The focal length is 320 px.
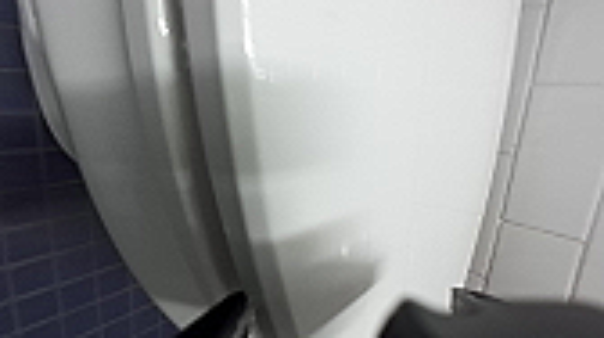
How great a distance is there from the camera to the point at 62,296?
19.74 inches

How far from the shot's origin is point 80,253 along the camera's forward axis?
50.9 centimetres

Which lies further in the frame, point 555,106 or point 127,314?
point 127,314

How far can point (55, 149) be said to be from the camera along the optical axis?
1.498 ft

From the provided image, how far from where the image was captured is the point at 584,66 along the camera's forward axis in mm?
346

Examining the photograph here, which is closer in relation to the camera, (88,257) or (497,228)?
(497,228)

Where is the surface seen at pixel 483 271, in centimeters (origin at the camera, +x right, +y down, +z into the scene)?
(24.4, 12.3, 42.2)

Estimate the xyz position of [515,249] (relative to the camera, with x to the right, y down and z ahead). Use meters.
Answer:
(0.270, 0.089, 0.397)

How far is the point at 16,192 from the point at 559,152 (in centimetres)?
68.2

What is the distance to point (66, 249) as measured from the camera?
1.616 feet

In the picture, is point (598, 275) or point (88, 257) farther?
point (88, 257)

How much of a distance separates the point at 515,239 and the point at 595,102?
17.2 cm

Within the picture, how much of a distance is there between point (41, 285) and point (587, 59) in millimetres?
762

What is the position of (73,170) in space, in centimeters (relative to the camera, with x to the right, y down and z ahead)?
(-33.3, -1.1, 47.9)

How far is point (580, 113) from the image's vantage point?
13.79 inches

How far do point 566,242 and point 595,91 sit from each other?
16.8 cm

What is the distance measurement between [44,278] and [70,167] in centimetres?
17.1

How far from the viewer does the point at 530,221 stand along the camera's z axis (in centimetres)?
38.6

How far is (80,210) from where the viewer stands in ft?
1.63

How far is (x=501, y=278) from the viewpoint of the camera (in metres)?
0.41

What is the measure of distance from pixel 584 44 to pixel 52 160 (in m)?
0.68
